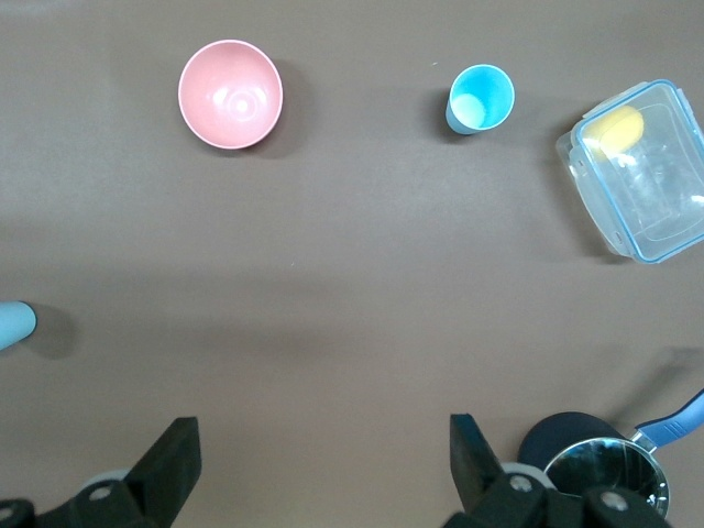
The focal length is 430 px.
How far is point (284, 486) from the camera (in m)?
0.659
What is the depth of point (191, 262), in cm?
62.4
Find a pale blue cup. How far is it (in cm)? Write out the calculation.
Position in the image: (18, 319)
Opposite edges: (18, 301), (18, 340)
Size in the image = 340 - 301 = 39 px
True size ≈ 5.6 cm
Distance from the camera = focal length · true size / size in the image = 430 · 5.6 / 39 = 61.7 cm
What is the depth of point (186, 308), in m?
0.632
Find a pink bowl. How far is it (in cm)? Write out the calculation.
Position in the image: (231, 90)
Opposite edges: (230, 40), (230, 149)
Size in the image = 149 - 40 = 109 px
True size ≈ 13.9 cm
Distance from the camera = focal length · true size / size in the image = 430 · 13.9 / 109 = 54.8 cm
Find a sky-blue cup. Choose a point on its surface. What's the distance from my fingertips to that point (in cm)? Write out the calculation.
Where the fingertips would meet: pixel (326, 420), depth ≈ 16.4 cm
Sky-blue cup: pixel (482, 94), depth ≈ 57.0 cm
Forward = object depth - fingertip depth = 57.0 - 16.4 = 40.6 cm
Right of the fingertips ≈ 18.3 cm
Down from the fingertips ≈ -29.1 cm
Straight-line distance = √(forward² + right² + down²) = √(40.6² + 18.3² + (-29.1)²) = 53.2 cm
